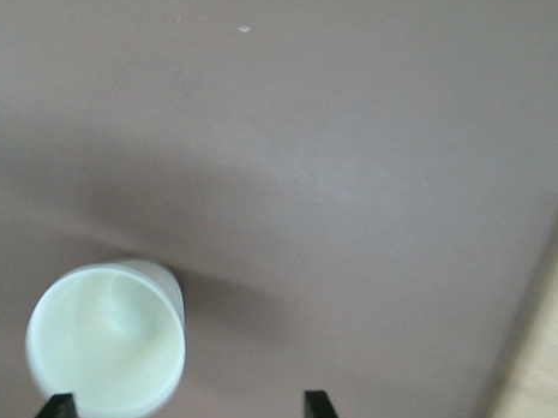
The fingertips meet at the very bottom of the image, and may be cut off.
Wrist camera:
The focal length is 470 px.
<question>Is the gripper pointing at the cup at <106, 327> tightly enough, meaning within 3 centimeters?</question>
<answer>No.</answer>
